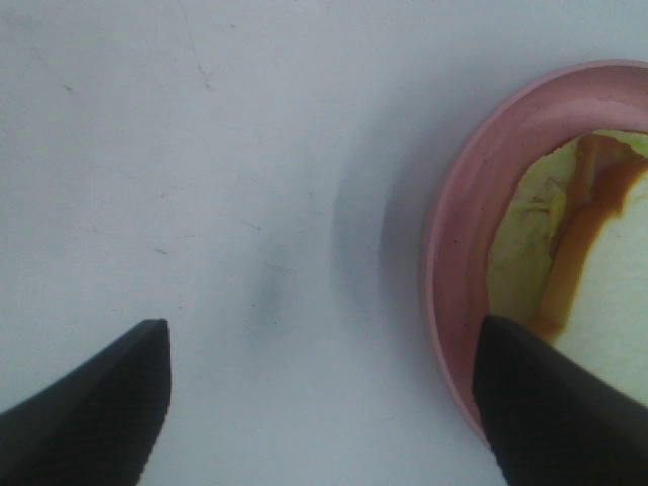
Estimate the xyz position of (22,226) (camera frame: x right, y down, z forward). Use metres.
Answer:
(-0.129, 0.001, 0.218)

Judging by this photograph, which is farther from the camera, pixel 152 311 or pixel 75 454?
pixel 152 311

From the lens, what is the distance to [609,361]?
0.217 m

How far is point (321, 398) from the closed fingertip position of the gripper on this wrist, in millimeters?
131

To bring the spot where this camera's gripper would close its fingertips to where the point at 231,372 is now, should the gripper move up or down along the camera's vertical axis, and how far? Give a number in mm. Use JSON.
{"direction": "down", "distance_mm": 37}

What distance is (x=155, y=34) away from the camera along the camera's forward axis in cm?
22.9

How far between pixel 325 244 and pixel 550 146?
11.9 centimetres

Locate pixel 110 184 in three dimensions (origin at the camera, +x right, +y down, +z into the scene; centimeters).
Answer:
(-9.4, -1.7, 22.5)

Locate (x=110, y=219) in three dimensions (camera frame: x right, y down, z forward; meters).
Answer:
(-0.094, -0.002, 0.225)

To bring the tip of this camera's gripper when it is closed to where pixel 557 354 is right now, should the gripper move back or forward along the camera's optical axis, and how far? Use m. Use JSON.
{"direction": "back", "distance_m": 0.022}

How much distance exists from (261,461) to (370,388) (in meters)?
0.060

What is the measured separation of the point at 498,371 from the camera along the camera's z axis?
0.356 ft

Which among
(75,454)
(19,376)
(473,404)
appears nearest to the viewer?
(75,454)

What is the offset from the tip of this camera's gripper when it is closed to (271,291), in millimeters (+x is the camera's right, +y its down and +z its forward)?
(-25, 1, 117)

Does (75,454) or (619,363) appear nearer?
(75,454)

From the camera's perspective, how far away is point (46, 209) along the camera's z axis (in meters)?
0.220

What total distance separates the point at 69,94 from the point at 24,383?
0.125 m

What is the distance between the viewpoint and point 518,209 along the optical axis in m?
0.240

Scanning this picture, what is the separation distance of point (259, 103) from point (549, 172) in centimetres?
13.9

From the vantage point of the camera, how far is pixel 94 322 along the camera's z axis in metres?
0.223

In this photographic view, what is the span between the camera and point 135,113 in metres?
0.227

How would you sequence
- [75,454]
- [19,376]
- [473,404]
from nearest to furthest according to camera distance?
[75,454] → [19,376] → [473,404]

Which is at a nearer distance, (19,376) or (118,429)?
(118,429)

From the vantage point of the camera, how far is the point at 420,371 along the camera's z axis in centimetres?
25.0

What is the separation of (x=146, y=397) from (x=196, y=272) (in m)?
0.131

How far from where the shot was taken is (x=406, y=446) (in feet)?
0.812
